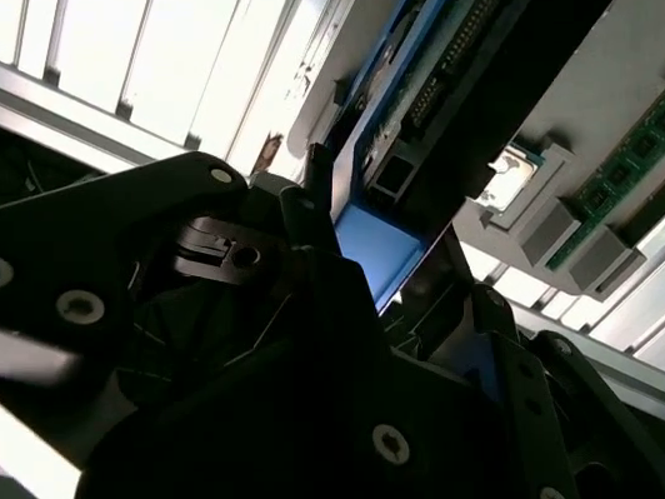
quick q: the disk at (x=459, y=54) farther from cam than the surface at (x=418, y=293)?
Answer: nope
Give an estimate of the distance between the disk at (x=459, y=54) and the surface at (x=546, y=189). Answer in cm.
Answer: Estimated: 18.3 cm.
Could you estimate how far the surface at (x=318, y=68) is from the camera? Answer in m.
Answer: I'd say 0.251 m.
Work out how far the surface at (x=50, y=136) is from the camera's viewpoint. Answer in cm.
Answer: Estimated at 27.3 cm.
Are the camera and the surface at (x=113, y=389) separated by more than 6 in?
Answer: nope
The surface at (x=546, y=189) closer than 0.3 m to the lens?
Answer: yep
